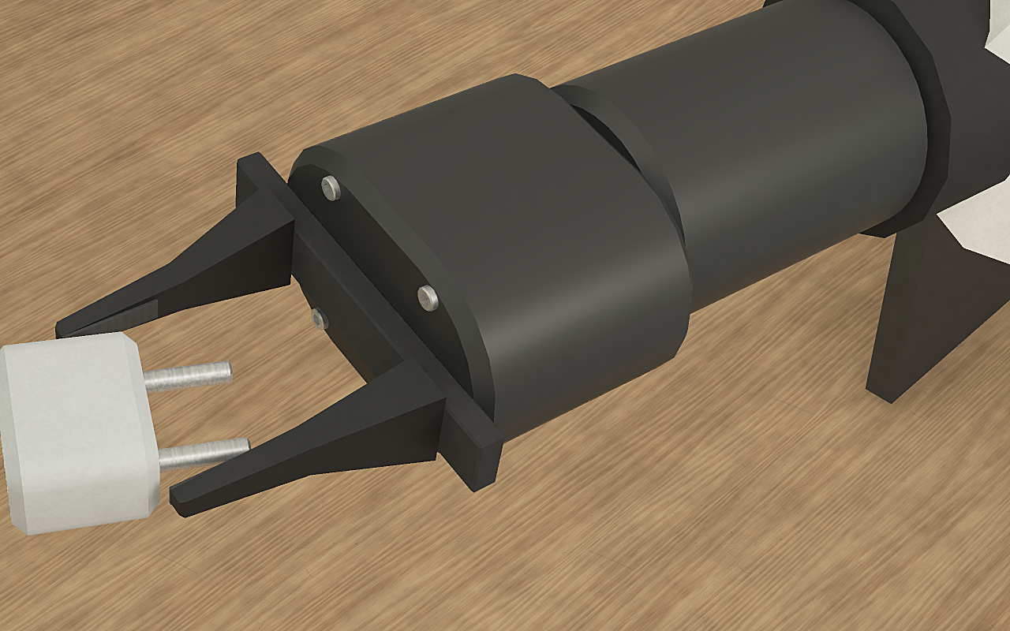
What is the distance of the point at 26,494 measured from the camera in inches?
11.87

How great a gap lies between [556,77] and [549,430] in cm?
71.9

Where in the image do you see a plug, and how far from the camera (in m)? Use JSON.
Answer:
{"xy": [91, 431], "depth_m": 0.307}

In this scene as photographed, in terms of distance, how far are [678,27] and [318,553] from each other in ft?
3.739

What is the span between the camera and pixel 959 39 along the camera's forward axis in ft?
1.280

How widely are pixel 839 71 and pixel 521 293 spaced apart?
100mm

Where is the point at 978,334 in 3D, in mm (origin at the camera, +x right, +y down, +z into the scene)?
(578, 24, 2121)

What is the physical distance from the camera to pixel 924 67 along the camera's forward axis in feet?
1.275

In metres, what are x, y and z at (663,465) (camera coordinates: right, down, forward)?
(0.179, 0.169, 1.955)

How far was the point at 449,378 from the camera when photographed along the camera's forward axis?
0.331 m

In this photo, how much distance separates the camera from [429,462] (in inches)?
77.04

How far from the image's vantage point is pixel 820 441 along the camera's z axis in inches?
78.15

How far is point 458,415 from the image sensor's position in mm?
325

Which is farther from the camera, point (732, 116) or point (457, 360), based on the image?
point (732, 116)

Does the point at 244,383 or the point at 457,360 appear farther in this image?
the point at 244,383

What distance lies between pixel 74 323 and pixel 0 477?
1.683m

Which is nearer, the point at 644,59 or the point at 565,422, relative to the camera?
the point at 644,59

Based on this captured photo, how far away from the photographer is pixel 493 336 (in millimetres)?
324
